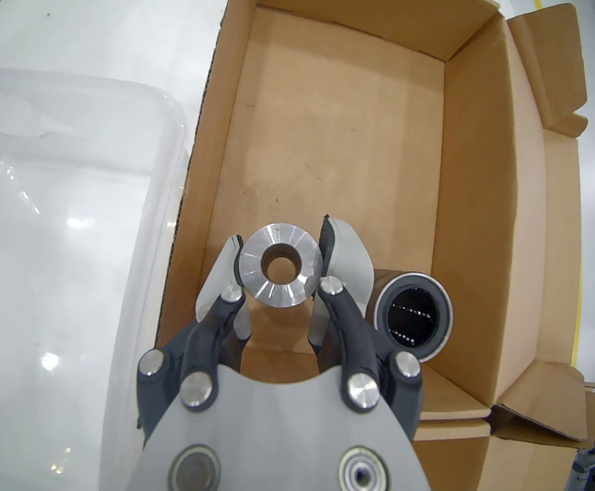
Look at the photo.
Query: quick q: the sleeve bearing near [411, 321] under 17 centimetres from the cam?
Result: yes
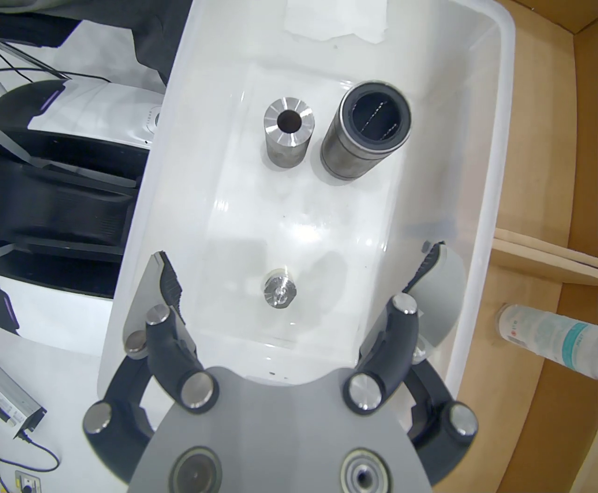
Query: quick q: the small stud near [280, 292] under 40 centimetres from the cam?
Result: yes
